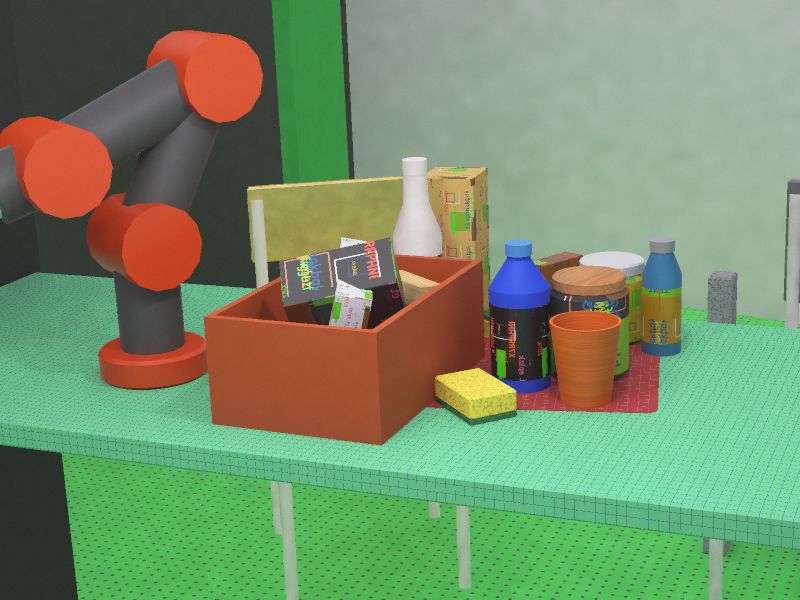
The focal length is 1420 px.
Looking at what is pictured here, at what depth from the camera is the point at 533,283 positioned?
1552 mm

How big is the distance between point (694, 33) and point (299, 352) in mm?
3702

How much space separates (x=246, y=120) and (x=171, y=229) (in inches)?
147.96

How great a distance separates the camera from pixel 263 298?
1.589 m

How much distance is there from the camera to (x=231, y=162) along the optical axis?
5.276m

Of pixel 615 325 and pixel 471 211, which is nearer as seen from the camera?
pixel 615 325

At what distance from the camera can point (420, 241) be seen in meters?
1.709

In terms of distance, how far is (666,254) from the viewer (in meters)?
1.658

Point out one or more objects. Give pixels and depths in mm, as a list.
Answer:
- sponge [475,396]: 1485 mm

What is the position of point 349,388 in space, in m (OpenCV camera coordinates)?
(-0.051, 0.090, 1.442)

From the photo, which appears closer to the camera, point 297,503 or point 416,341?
point 416,341

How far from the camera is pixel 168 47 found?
164.1cm

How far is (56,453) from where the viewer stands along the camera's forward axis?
228.3 cm

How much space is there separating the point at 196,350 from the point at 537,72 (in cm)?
377.4

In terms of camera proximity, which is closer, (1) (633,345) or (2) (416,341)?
(2) (416,341)

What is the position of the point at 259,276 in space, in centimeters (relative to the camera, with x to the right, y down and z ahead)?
(-32.2, -5.4, 325.0)

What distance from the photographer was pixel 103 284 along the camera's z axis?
2114 millimetres

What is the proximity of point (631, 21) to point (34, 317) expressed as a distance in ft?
11.304
